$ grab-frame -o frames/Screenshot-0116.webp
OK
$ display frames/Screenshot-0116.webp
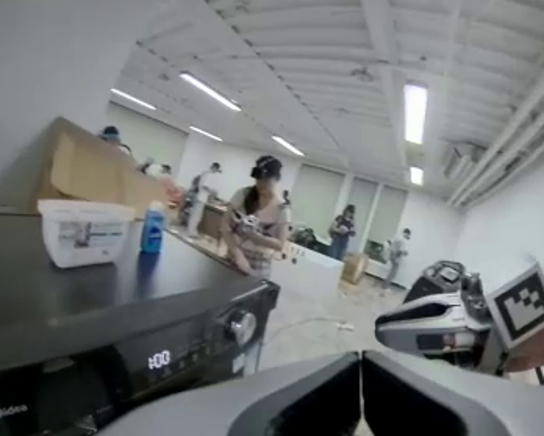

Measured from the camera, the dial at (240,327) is 0.43 metres away.
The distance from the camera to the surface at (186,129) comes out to 5.28 metres.
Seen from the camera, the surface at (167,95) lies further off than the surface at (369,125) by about 1.69 metres.
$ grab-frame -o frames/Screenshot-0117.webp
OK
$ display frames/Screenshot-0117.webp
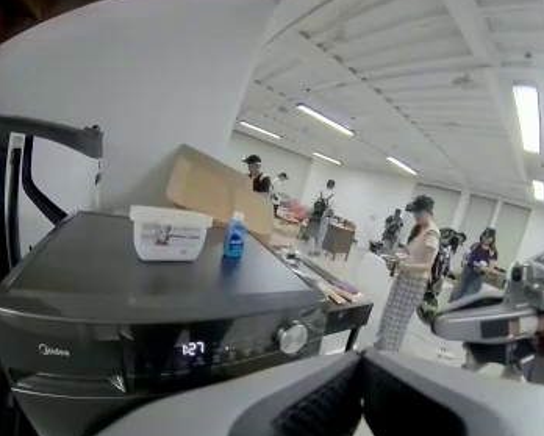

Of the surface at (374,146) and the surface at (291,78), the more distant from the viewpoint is the surface at (374,146).
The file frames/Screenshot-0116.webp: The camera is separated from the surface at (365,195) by 4.71 metres.
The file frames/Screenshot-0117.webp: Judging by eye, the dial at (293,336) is 0.41 metres from the camera.
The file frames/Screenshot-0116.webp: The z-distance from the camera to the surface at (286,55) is 2.54 metres.
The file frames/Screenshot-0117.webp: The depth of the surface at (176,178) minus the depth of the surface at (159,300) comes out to 0.72 metres.
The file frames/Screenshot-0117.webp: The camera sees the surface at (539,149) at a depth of 1.27 metres.
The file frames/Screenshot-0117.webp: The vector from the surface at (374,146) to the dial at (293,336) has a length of 4.94 metres.
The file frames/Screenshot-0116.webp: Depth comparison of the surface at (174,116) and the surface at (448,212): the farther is the surface at (174,116).
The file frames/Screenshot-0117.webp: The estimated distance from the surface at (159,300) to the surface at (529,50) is 2.38 metres.
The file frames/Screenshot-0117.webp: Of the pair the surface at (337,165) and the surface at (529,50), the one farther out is the surface at (337,165).
